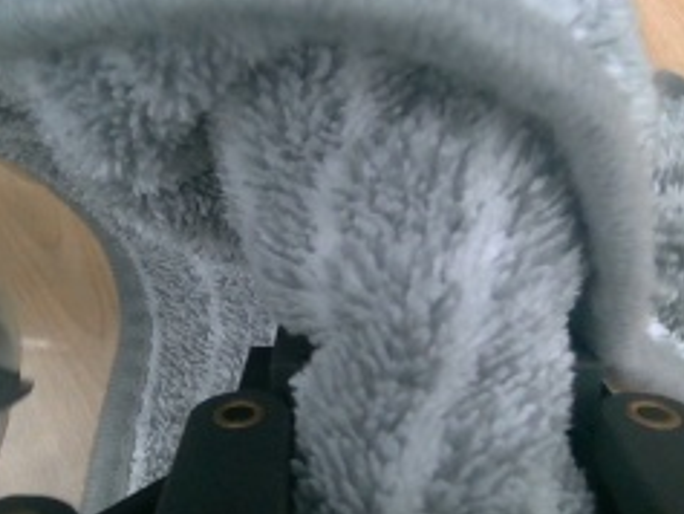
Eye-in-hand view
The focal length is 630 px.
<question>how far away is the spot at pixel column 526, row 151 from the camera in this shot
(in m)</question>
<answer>~0.068 m</answer>
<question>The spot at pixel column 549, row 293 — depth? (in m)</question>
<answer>~0.071 m</answer>
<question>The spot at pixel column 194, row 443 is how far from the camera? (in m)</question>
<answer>~0.069 m</answer>
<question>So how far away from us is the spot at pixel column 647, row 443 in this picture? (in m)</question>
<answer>~0.067 m</answer>
